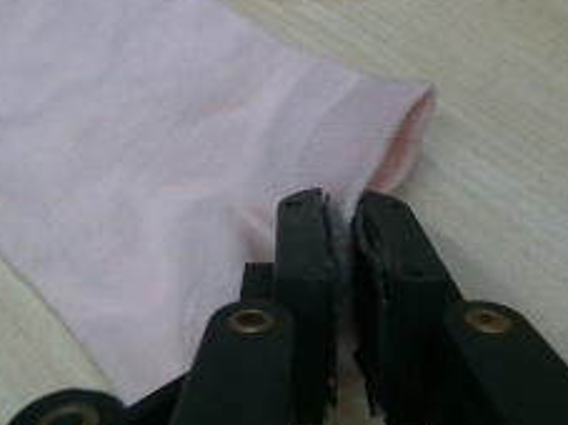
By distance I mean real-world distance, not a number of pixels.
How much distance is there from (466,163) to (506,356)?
6.5 centimetres

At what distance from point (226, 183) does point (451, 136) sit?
53mm

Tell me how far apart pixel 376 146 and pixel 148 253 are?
1.80 inches

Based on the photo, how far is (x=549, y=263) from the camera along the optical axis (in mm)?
111

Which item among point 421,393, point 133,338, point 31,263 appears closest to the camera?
point 421,393

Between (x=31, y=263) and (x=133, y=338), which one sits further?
(x=31, y=263)

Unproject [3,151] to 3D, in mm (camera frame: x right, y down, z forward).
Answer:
(-62, -14, 121)

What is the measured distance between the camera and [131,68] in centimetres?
11.7

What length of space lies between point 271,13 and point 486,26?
53 mm

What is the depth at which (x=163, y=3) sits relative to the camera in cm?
12.4

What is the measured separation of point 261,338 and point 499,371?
0.091 feet

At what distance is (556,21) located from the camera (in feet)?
0.421

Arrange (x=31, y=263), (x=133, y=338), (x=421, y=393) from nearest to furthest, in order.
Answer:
(x=421, y=393) < (x=133, y=338) < (x=31, y=263)

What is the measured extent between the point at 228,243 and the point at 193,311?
1.3 centimetres

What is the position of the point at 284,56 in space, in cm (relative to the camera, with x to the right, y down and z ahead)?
(0.0, -3.3, 11.5)

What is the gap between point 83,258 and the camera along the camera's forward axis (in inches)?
4.08

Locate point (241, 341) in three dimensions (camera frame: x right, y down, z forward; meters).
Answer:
(-0.005, 0.016, 0.067)

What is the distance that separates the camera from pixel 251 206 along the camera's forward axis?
0.332 feet

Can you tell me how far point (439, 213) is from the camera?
11.6 cm

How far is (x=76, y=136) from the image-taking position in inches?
4.38

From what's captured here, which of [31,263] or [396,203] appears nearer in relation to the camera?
[396,203]

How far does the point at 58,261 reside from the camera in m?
0.112
